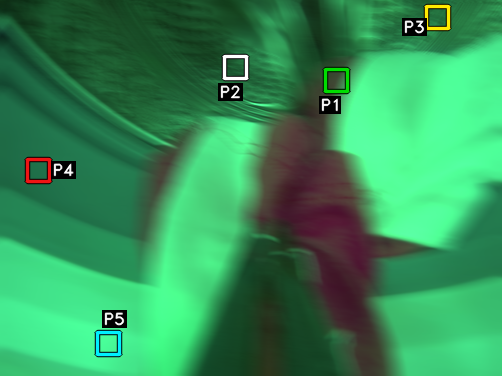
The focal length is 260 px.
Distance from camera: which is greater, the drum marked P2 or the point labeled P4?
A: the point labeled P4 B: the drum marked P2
B

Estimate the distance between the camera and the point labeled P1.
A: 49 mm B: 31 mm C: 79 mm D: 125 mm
D

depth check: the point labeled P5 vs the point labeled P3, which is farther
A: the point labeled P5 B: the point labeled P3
B

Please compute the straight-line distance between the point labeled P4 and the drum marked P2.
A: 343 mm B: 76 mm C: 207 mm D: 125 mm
A

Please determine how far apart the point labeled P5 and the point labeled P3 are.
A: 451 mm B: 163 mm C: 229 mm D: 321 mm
A

